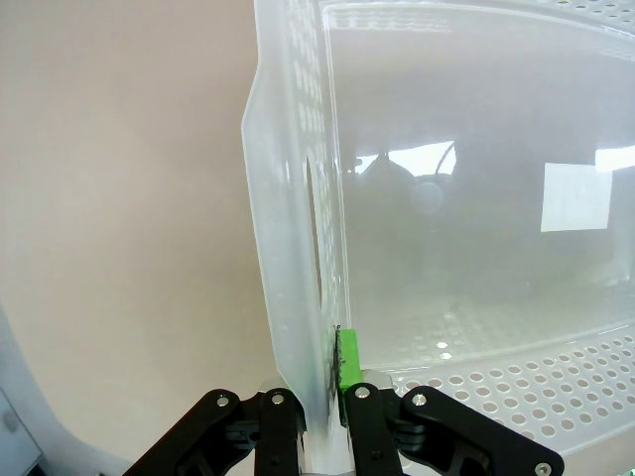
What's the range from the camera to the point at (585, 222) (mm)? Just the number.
165

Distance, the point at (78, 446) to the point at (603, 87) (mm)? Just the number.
662

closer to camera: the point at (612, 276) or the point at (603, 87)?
point at (603, 87)

